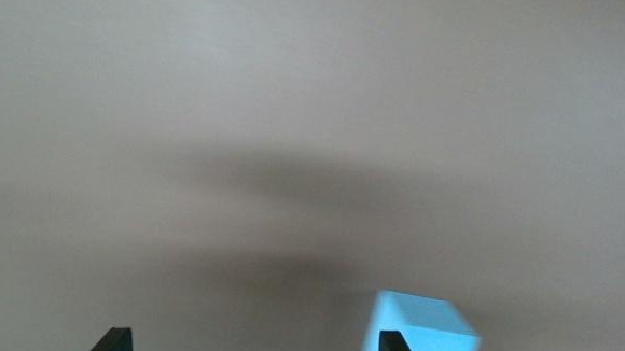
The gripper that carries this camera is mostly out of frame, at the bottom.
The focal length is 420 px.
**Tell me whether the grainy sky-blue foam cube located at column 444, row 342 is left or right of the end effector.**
Right

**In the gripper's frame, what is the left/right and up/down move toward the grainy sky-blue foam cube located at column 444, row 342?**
0.129 m to the right and 0.071 m down

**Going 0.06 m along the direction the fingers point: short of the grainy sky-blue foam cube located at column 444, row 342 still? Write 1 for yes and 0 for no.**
1

